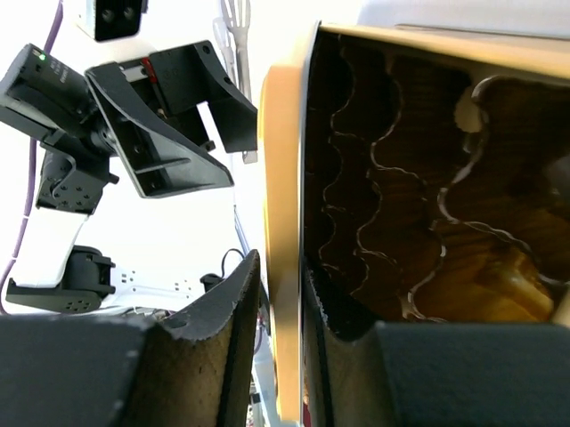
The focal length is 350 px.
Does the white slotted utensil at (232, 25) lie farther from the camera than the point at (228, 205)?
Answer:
No.
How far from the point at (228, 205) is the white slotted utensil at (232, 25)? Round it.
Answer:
57cm.
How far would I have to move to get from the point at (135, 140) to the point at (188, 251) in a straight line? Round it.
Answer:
83cm.
